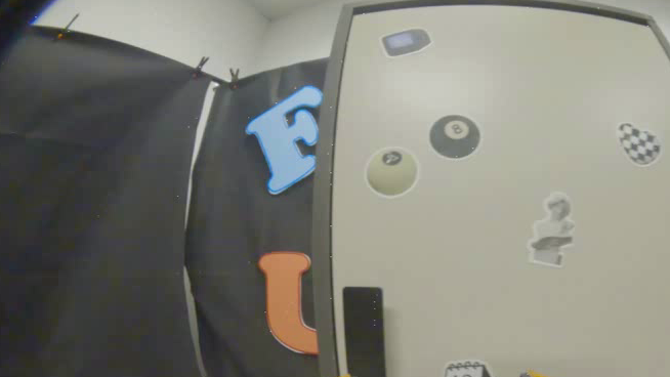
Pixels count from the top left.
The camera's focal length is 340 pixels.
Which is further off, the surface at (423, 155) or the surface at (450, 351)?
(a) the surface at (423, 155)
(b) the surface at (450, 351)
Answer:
a
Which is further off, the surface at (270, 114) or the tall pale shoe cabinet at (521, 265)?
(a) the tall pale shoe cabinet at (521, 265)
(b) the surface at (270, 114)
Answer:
b
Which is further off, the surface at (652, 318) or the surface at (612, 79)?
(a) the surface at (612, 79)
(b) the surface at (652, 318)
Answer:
a
